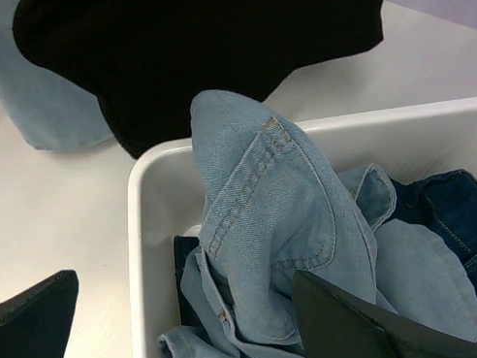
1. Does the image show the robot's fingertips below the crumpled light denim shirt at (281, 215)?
Yes.
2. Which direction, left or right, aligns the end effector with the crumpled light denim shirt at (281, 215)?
Right.
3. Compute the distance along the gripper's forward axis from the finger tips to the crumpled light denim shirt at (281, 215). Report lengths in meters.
0.079 m.
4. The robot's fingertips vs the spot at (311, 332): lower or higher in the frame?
Higher.
